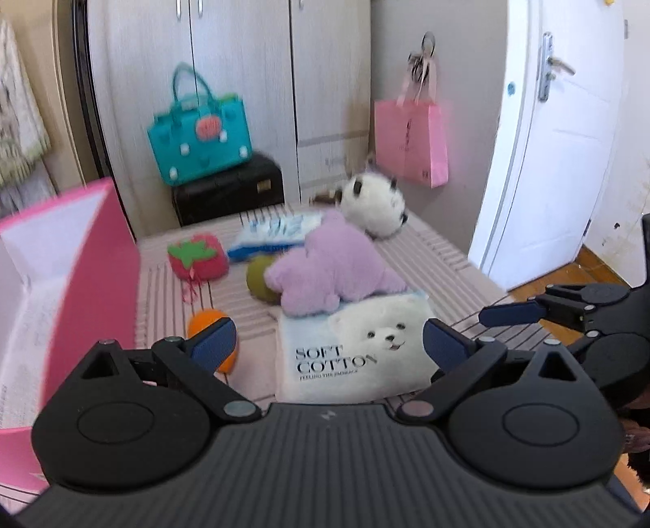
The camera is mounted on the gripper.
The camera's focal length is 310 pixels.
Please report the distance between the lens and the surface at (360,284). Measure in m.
0.242 m from the camera.
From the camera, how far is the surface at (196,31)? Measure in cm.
Estimated at 69.6 cm.
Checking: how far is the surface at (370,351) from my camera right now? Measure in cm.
I'd say 20.4 cm.
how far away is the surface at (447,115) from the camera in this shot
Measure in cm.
The camera is 79.0 cm from the surface at (447,115).
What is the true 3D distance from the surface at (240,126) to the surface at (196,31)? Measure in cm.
Best guess: 37.9 cm.
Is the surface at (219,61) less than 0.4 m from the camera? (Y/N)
N
